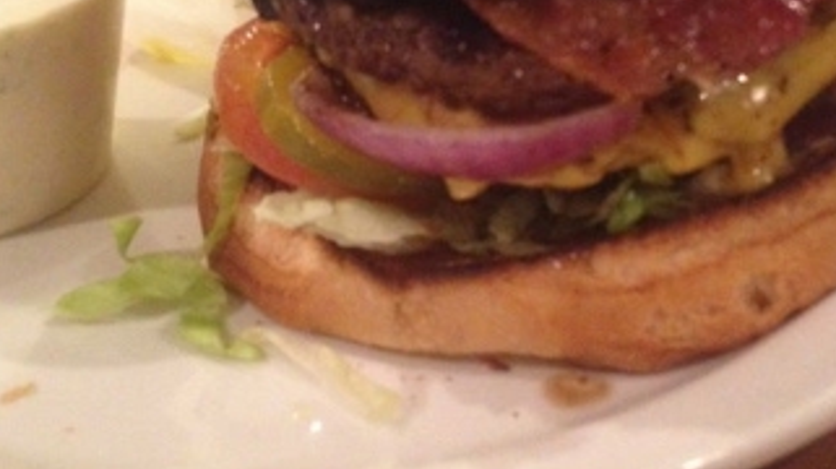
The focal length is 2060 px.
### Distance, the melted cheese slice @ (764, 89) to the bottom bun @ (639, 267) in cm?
Just about 2.9 centimetres.

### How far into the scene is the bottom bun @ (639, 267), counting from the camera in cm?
27.4 centimetres, roughly.

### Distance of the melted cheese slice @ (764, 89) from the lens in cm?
27.3 centimetres or so.

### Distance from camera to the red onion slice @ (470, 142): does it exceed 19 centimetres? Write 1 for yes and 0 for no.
1

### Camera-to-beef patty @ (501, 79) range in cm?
Its depth is about 26.9 centimetres.

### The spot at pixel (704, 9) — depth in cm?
Close to 26.3 centimetres.

